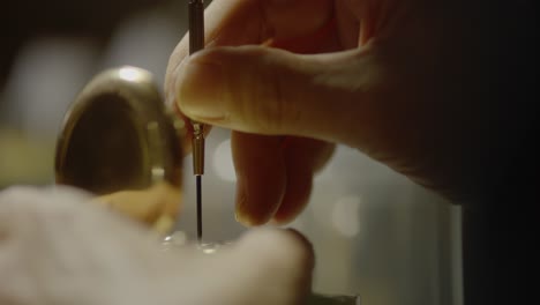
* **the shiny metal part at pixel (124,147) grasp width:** 4.9 centimeters
